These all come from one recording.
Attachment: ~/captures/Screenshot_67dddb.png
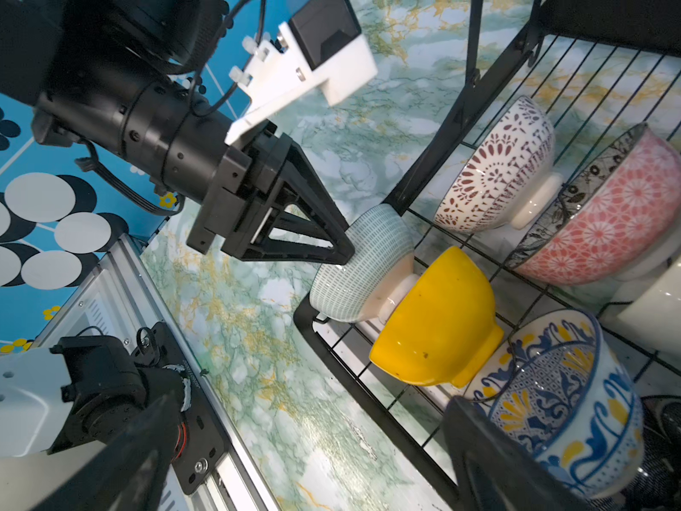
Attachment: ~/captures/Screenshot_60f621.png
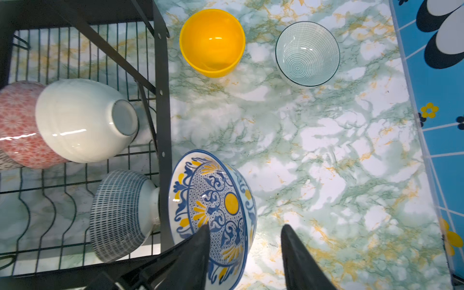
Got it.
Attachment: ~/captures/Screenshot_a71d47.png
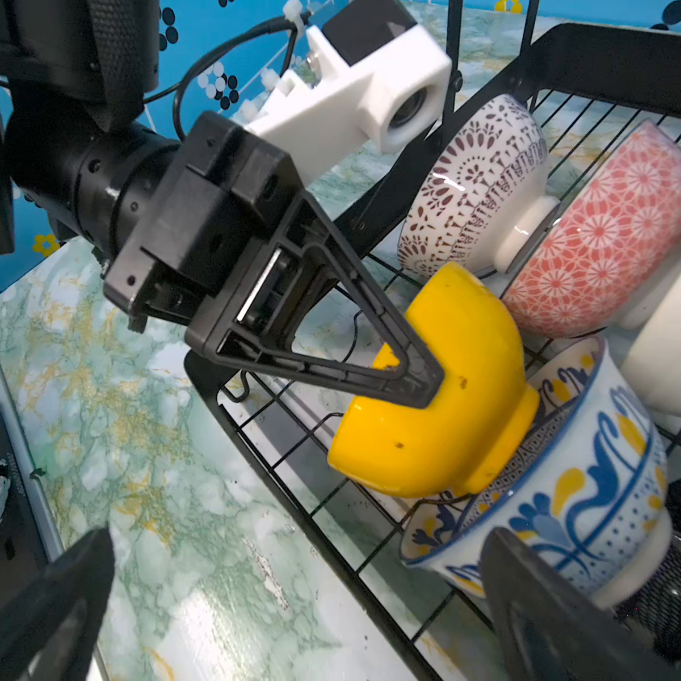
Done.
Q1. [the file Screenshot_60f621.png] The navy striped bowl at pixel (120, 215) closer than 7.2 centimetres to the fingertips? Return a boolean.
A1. false

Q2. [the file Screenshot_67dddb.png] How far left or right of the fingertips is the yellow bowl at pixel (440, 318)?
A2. right 9.0 centimetres

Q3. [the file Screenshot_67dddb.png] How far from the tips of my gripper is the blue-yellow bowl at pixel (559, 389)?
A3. 21.6 centimetres

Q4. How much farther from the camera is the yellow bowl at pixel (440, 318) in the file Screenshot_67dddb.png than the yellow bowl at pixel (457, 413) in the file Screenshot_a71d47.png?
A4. 5.1 centimetres

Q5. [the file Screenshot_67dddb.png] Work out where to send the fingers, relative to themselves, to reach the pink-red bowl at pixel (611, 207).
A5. right 17.9 centimetres / up 3.4 centimetres / forward 9.8 centimetres

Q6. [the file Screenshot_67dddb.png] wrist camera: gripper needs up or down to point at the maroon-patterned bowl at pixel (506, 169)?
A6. up

